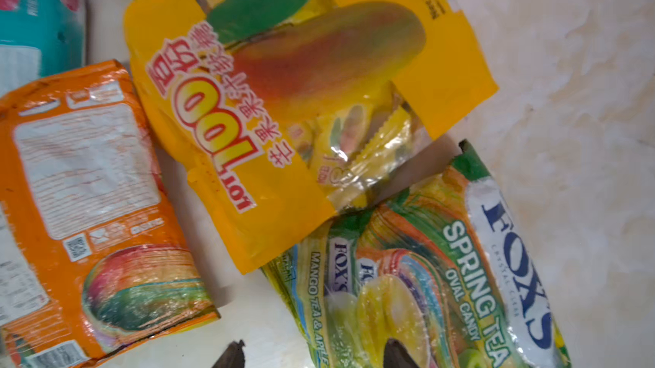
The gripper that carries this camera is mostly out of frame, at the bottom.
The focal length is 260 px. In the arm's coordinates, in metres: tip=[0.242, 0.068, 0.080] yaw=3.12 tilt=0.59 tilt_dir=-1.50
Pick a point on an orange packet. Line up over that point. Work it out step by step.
Orange packet: pixel (71, 247)
Going straight down, the gripper lands at: (314, 320)
Error right in the picture ≈ -0.131 m
Error up in the picture ≈ 0.036 m
Picture right, in the arm's axes = (cos(yaw), sin(yaw)) = (cos(3.12), sin(3.12)) = (-1.000, 0.022)
Picture up, in the arm's axes = (-sin(yaw), cos(yaw)) = (-0.022, -1.000)
Move = error right × picture right + error up × picture up = -0.131 × (-1.000, 0.022) + 0.036 × (-0.022, -1.000) = (0.130, -0.039) m
Target = tip + move = (0.242, 0.068) + (0.130, -0.039) = (0.372, 0.029) m
Distance to move = √(0.130² + (-0.039)²) = 0.136 m
Lined up to begin with (within 0.02 m)? 0.136 ≥ 0.02, so no
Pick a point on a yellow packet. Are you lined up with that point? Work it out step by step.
Yellow packet: pixel (250, 75)
Going straight down, the gripper lands at: (314, 320)
Error right in the picture ≈ -0.026 m
Error up in the picture ≈ 0.109 m
Picture right, in the arm's axes = (cos(yaw), sin(yaw)) = (cos(3.12), sin(3.12)) = (-1.000, 0.022)
Picture up, in the arm's axes = (-sin(yaw), cos(yaw)) = (-0.022, -1.000)
Move = error right × picture right + error up × picture up = -0.026 × (-1.000, 0.022) + 0.109 × (-0.022, -1.000) = (0.024, -0.110) m
Target = tip + move = (0.242, 0.068) + (0.024, -0.110) = (0.266, -0.042) m
Distance to move = √(0.024² + (-0.110)²) = 0.113 m
Lined up (within 0.02 m)? 0.113 ≥ 0.02, so no
